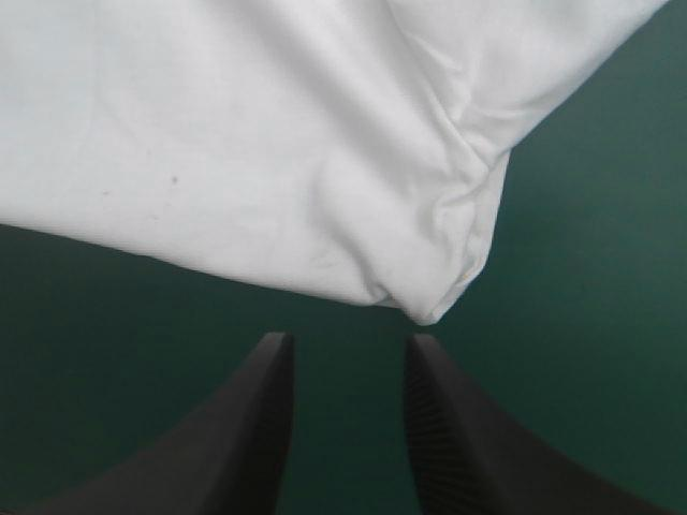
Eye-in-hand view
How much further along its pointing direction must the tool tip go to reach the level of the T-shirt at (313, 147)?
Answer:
Approximately 9.2 cm.
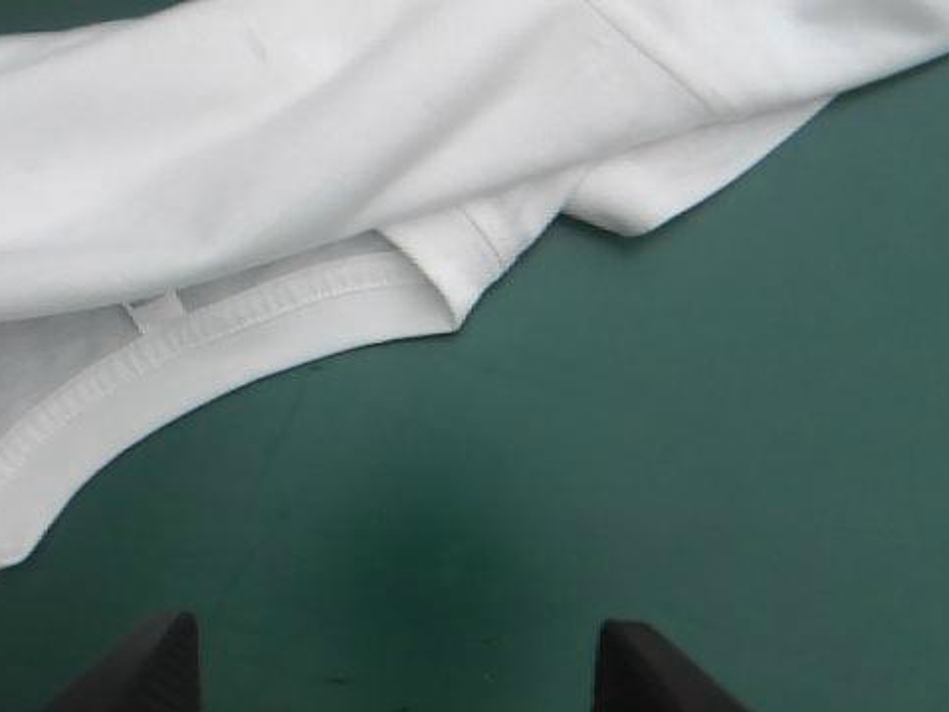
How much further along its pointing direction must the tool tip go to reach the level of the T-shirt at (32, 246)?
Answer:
Approximately 15.6 cm.
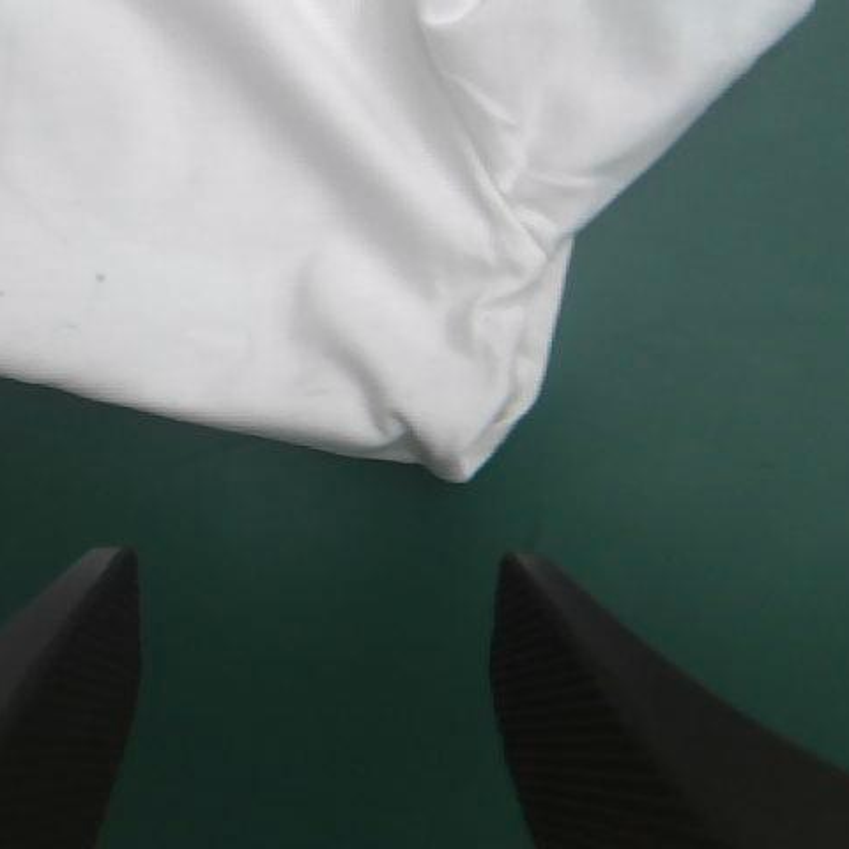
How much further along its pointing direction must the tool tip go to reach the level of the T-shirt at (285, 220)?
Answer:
Approximately 13.1 cm.
